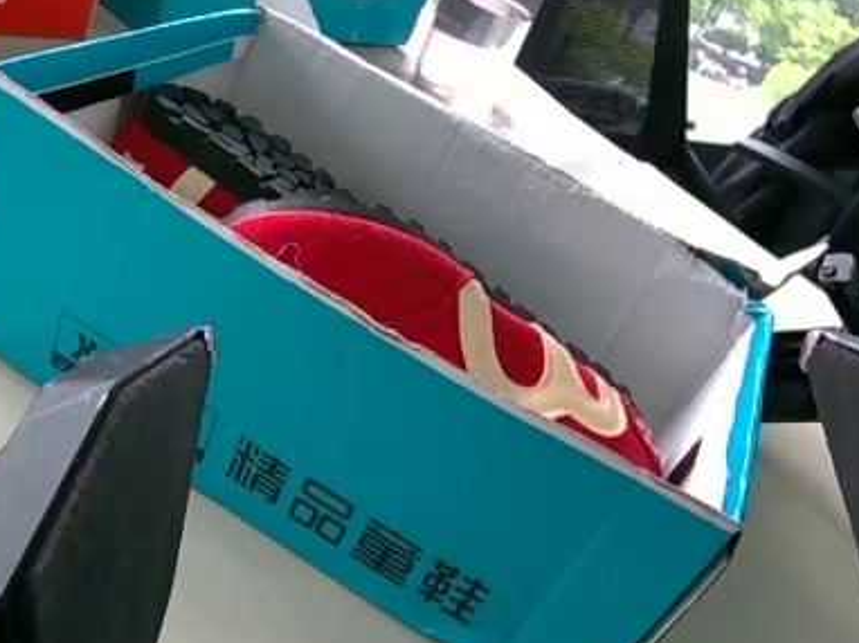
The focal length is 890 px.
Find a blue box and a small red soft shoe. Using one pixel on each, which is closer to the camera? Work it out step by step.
Blue box: pixel (500, 533), depth ≈ 20.1 cm
Small red soft shoe: pixel (396, 275), depth ≈ 24.6 cm
Comparison: 20.1 < 24.6
Closer to the camera: blue box
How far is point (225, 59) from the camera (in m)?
0.30
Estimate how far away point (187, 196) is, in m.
0.26
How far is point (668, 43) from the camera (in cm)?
97.9
